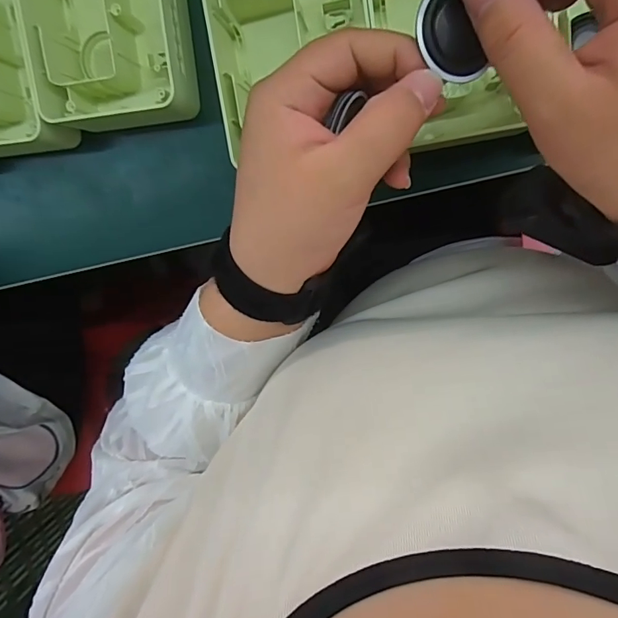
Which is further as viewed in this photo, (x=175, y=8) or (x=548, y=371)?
(x=175, y=8)

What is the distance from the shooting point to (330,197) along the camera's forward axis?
18.7cm

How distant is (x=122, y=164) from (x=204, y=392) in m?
0.212

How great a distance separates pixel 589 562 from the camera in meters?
0.153

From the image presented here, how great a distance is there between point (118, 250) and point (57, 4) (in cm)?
19.0

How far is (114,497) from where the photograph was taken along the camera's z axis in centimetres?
26.7

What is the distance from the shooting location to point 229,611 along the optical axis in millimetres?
168

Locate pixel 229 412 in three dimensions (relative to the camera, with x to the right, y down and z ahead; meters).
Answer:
(-0.048, 0.064, 0.279)

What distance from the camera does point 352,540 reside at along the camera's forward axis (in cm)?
17.5

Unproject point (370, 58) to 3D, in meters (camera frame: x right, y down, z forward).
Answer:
(0.026, -0.105, 0.186)

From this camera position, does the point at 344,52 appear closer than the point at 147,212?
Yes

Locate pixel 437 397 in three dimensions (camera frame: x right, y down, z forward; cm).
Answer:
(6.2, 4.2, 21.3)

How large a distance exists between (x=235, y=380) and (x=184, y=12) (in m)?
0.270

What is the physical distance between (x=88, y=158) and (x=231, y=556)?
329mm

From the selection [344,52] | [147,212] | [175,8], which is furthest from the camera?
[147,212]

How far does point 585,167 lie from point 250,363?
0.620 feet

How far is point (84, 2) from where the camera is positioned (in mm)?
354

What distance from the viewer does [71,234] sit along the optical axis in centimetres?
39.8

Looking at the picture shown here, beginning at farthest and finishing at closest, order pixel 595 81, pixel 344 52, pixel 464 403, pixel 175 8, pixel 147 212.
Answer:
pixel 147 212 → pixel 175 8 → pixel 464 403 → pixel 344 52 → pixel 595 81

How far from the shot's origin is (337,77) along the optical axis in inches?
7.44

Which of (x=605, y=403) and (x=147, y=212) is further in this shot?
(x=147, y=212)

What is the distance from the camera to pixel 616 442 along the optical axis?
177 mm

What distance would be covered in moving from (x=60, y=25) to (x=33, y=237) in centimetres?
17.4
